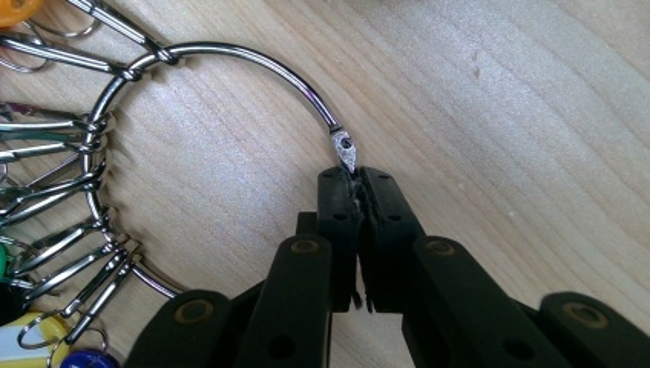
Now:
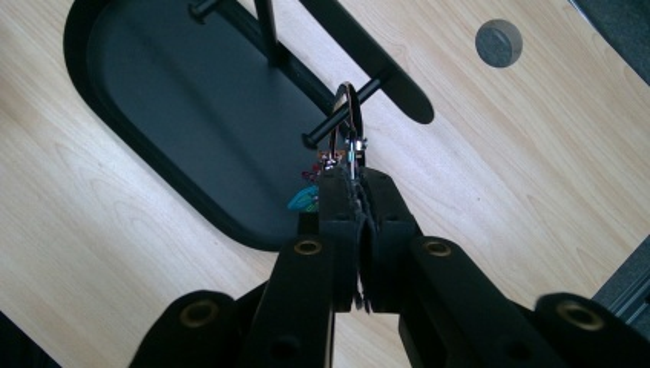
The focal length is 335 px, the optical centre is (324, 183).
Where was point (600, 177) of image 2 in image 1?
out of view
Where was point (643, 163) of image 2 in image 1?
out of view
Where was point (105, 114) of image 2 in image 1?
out of view
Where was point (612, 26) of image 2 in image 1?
out of view
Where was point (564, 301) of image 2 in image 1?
on the gripper
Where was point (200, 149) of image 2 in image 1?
out of view
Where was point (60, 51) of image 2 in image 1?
out of view
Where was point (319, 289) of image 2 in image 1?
on the gripper
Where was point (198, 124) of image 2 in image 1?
out of view
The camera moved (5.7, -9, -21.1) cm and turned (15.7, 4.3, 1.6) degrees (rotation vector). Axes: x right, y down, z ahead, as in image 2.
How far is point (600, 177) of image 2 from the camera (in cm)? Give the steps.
Match in image 1: out of view, so can't triangulate
Depth by eye ≈ 34.3 cm
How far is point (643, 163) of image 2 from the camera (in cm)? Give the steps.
Match in image 1: out of view, so can't triangulate
Depth by eye ≈ 34.6 cm
